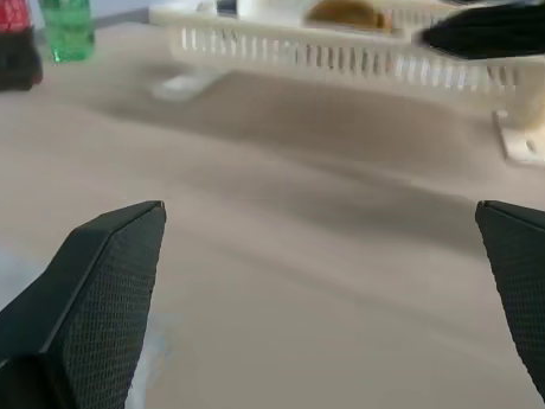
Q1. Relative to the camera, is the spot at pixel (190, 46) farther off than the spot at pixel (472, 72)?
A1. Yes.

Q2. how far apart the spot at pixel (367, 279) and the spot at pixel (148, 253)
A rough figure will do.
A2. Around 180 mm.

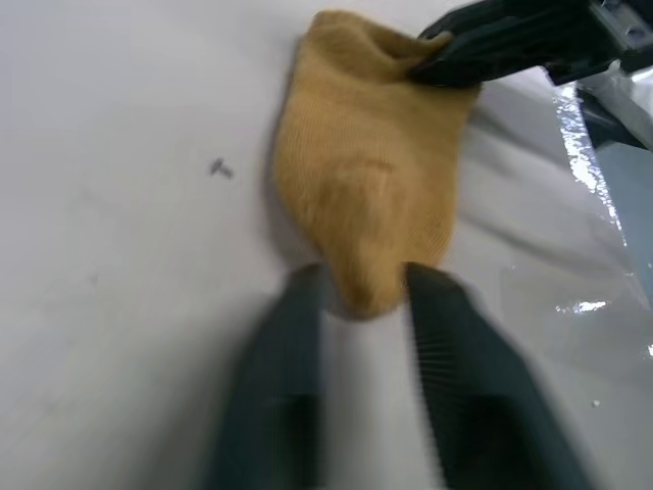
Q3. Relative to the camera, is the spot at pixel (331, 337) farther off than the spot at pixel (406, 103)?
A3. No.

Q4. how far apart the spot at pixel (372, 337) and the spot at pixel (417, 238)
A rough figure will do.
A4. Around 35 mm.

